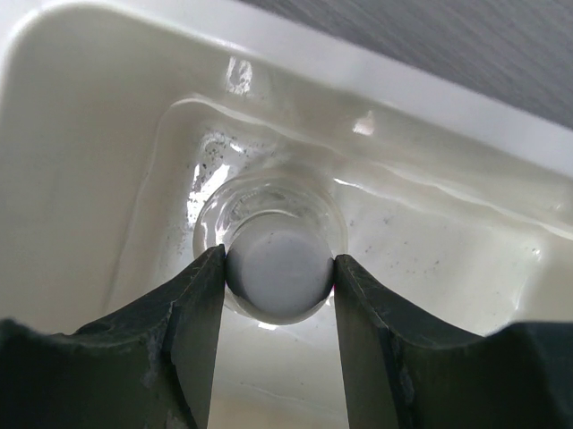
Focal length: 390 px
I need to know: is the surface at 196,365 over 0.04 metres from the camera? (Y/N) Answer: Y.
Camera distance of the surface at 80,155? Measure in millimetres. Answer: Around 133 millimetres.
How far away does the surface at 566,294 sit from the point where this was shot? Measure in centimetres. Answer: Around 23.1 centimetres.
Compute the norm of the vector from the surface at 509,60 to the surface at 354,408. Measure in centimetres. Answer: Around 22.7 centimetres.
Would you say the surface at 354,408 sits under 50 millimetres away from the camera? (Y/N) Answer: N.
